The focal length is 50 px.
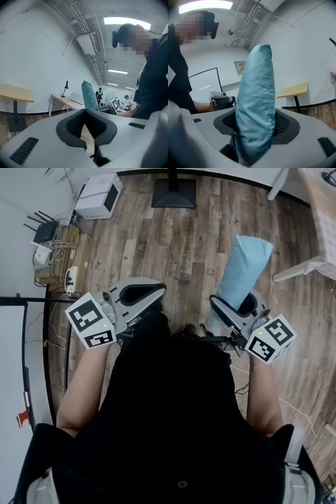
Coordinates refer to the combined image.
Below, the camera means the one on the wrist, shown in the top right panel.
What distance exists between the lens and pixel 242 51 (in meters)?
1.919

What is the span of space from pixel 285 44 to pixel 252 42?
143.9 centimetres

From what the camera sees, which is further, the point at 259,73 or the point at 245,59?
the point at 245,59

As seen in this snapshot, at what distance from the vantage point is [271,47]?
1.279 metres

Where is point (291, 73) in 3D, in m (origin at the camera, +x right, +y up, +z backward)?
(1.030, 0.280, -1.054)

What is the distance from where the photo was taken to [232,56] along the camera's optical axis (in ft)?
5.375

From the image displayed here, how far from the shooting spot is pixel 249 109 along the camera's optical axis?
0.070 metres

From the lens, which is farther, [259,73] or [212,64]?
[212,64]

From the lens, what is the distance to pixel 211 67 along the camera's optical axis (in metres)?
1.246

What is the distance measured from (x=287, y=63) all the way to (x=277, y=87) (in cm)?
81.9

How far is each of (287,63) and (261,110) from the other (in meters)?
1.487

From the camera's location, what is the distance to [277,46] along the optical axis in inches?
44.05

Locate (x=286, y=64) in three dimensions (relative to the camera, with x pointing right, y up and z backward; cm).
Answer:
(91.6, 53.9, -110.1)

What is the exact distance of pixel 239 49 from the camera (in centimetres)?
186.7

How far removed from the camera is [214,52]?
4.535 feet

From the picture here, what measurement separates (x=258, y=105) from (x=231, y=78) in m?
1.496

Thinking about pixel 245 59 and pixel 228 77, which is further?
pixel 245 59
